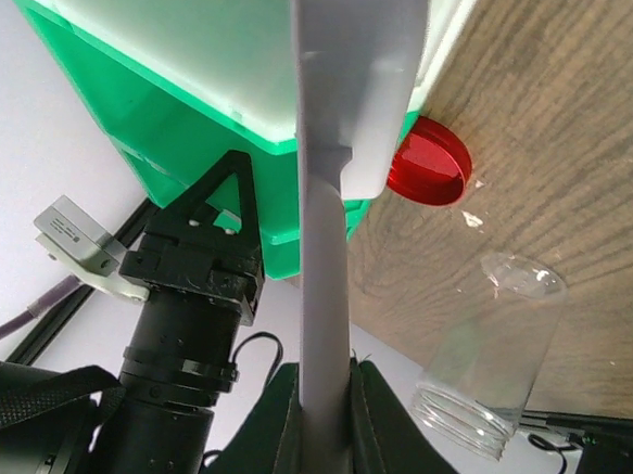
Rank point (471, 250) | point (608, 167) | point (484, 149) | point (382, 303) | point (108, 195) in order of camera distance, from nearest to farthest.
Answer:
point (608, 167), point (484, 149), point (471, 250), point (382, 303), point (108, 195)

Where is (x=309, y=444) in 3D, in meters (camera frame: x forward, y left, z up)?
(0.071, 0.001, -0.035)

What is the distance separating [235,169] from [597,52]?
193 mm

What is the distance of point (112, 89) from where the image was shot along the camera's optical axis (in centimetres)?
25.7

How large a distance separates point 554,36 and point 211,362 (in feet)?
0.713

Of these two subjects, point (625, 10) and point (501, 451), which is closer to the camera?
point (625, 10)

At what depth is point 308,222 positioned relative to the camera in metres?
0.087

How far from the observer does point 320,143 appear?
98mm

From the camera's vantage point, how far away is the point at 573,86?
0.163m

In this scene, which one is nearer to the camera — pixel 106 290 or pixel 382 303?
pixel 106 290

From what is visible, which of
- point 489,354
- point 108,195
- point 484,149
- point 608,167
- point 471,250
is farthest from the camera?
point 108,195

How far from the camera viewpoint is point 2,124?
1.601ft

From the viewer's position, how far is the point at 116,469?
0.203 metres

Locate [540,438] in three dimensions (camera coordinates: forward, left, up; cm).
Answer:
(64.3, -34.3, -31.0)

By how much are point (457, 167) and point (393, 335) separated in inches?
18.94

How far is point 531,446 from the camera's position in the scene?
759mm

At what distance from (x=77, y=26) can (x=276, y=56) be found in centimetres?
8.7

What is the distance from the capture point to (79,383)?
0.203 metres

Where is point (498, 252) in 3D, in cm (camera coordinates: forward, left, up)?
(29.3, -12.7, -1.1)

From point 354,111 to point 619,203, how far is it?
6.88 inches

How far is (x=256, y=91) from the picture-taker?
153 millimetres

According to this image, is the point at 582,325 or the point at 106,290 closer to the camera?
the point at 106,290
